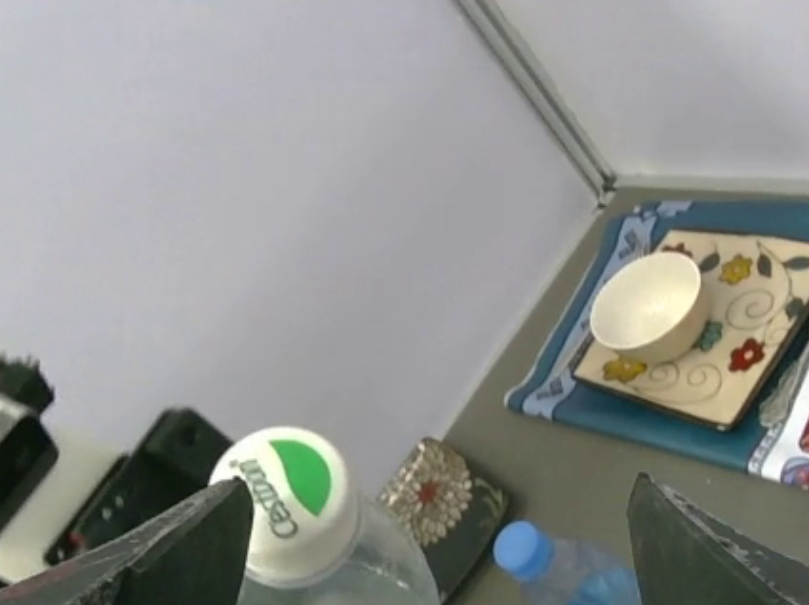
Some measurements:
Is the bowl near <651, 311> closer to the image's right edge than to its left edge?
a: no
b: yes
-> b
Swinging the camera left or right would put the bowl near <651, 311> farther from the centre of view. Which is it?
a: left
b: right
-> a
